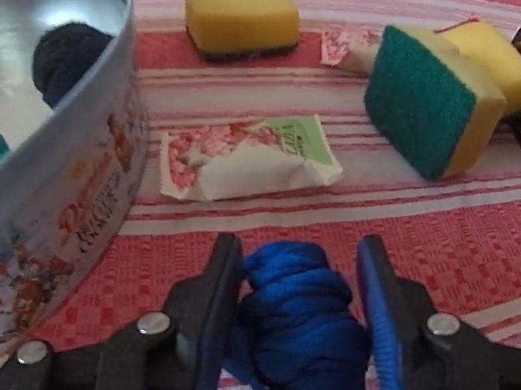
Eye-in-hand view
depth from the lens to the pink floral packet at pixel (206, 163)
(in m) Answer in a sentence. The distance between the lens and the pink floral packet at pixel (206, 163) is 0.172 m.
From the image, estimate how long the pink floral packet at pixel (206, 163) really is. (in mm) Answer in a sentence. From one end to the other, the pink floral packet at pixel (206, 163) is roughly 77 mm.
